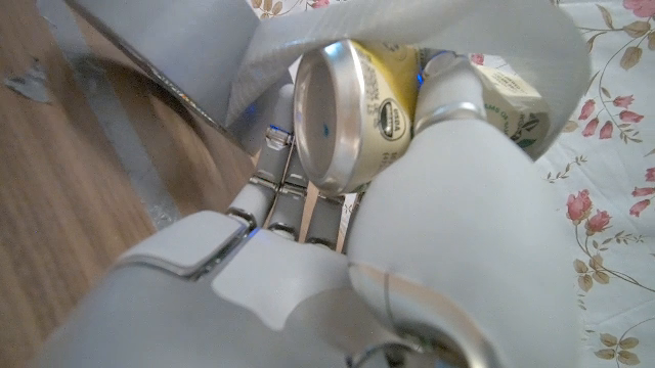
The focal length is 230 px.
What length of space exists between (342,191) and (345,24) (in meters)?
0.058

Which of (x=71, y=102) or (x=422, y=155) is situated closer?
(x=422, y=155)

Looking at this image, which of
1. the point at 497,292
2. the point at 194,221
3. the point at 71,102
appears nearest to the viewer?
the point at 497,292

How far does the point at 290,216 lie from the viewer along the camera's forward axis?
11.5cm

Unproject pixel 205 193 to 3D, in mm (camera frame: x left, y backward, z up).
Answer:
(98, -176, -1)

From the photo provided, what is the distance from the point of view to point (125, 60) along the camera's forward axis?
176 millimetres

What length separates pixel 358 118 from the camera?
0.081m

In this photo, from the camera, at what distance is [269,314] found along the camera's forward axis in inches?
2.16

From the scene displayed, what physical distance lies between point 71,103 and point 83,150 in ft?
0.097

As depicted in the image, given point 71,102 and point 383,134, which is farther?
point 71,102

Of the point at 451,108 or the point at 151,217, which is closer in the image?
the point at 451,108

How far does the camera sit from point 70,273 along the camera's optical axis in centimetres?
9.5

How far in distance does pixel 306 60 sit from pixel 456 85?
5.8cm

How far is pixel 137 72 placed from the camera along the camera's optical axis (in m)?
0.180

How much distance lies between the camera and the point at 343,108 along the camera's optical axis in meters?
0.083

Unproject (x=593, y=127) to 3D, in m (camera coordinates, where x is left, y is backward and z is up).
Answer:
(-0.346, -0.301, 0.079)

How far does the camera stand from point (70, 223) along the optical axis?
0.103 metres

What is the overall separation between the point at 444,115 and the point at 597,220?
1.338 feet

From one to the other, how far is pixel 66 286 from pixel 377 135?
136mm

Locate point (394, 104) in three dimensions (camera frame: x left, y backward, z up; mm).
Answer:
(-23, -85, 30)

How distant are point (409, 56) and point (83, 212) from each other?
16.1cm

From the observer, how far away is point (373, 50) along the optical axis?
3.32 inches

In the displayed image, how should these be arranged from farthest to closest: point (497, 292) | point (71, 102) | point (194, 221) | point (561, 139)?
point (561, 139)
point (71, 102)
point (194, 221)
point (497, 292)
